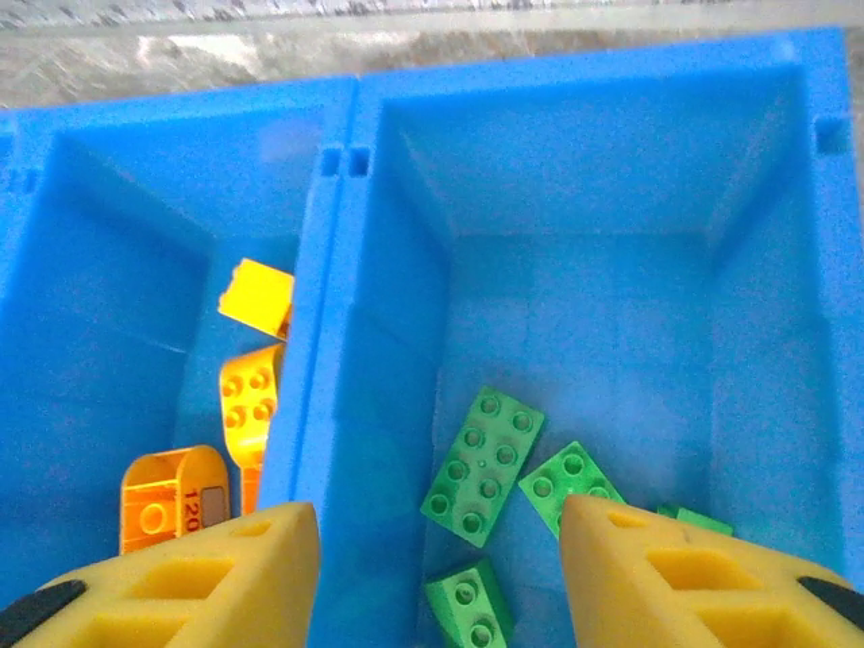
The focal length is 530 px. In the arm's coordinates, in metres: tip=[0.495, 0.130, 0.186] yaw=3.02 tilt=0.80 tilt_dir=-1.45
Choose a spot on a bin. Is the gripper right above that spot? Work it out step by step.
Bin: pixel (338, 272)
Spot straight below the gripper: (525, 509)
Offset right in the picture ≈ -0.045 m
Offset up in the picture ≈ 0.076 m
Picture right, in the arm's axes = (cos(yaw), sin(yaw)) = (cos(3.02), sin(3.02)) = (-0.993, 0.121)
Picture up, in the arm's axes = (-sin(yaw), cos(yaw)) = (-0.121, -0.993)
Move = offset right · picture right + offset up · picture up = -0.045 · (-0.993, 0.121) + 0.076 · (-0.121, -0.993) = (0.035, -0.081) m
Goal = tip + move = (0.495, 0.130) + (0.035, -0.081) = (0.530, 0.049) m
Distance to move = √(0.035² + (-0.081)²) = 0.088 m
Lined up (within 0.02 m)? 0.088 ≥ 0.02, so no
